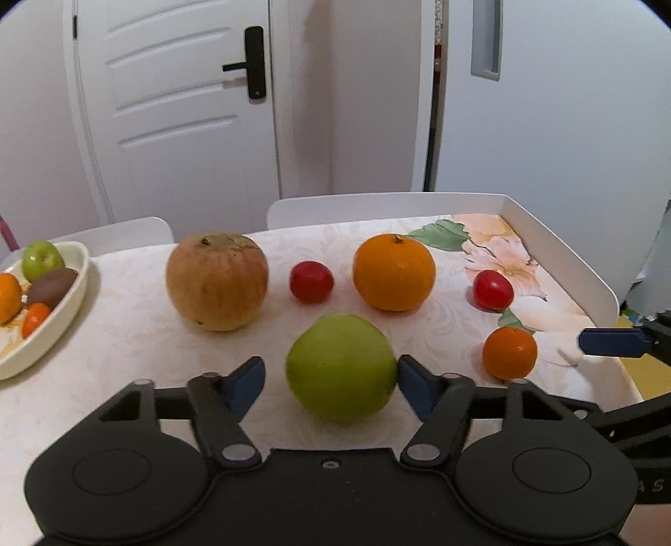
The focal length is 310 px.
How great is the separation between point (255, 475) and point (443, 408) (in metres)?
0.053

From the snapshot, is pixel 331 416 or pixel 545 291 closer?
pixel 331 416

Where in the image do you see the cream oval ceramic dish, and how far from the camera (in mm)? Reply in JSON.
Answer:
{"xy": [67, 313], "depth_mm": 193}

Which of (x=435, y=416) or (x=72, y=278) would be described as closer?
(x=435, y=416)

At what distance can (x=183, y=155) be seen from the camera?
992 mm

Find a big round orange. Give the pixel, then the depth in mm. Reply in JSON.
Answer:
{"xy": [393, 272], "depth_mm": 203}

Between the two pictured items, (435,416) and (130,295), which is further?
(130,295)

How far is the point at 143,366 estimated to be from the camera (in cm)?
18.4

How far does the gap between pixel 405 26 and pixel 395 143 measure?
0.580ft

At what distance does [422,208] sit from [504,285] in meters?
0.137

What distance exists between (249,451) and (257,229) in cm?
125.4

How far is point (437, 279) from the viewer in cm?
25.7

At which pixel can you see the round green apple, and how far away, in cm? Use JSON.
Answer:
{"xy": [341, 366], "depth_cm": 12.8}

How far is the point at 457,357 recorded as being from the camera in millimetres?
193

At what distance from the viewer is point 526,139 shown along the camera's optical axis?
0.348m

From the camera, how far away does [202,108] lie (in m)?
0.898

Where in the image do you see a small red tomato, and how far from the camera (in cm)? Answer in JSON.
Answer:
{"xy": [311, 282], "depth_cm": 22.4}

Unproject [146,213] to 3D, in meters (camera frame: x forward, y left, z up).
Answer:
(1.102, 0.765, 0.323)

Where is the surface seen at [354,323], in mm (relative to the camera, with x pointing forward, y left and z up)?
(141, -10, -14)

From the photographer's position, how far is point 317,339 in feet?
0.441

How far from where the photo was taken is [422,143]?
1.133 ft
